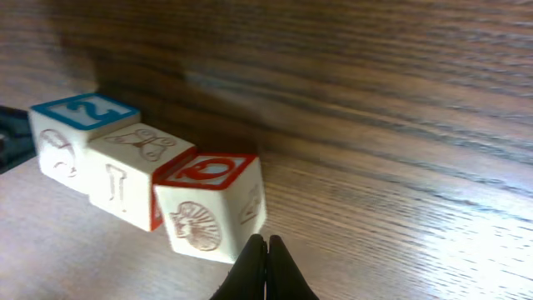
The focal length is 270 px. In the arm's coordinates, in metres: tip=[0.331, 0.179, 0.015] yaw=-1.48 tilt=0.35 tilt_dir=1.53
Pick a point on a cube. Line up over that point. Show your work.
Cube: at (72, 120)
Where the gripper would land: (283, 209)
Gap right in the picture ≈ -0.080 m
Gap up in the picture ≈ 0.038 m
Picture right, in the arm's axes = (cos(yaw), sin(yaw)) = (cos(-1.48), sin(-1.48)) = (0.091, -0.996)
Picture up, in the arm's axes = (-sin(yaw), cos(yaw)) = (0.996, 0.091)
Move = gap right × picture right + gap up × picture up = -0.080 × (0.091, -0.996) + 0.038 × (0.996, 0.091) = (0.031, 0.083) m
Target = tip + move = (0.331, 0.179) + (0.031, 0.083) = (0.362, 0.262) m
Distance to move = √(0.031² + 0.083²) = 0.089 m
Already lined up (within 0.02 m)? 0.089 ≥ 0.02, so no
